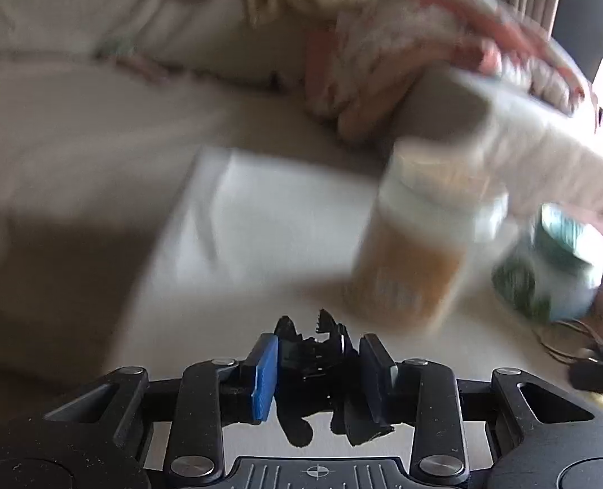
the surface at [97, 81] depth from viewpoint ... 0.712 m
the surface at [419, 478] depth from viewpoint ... 0.060 m
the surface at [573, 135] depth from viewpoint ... 0.422 m
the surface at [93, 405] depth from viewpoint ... 0.079 m
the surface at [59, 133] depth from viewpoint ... 0.525 m
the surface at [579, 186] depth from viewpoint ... 0.437 m
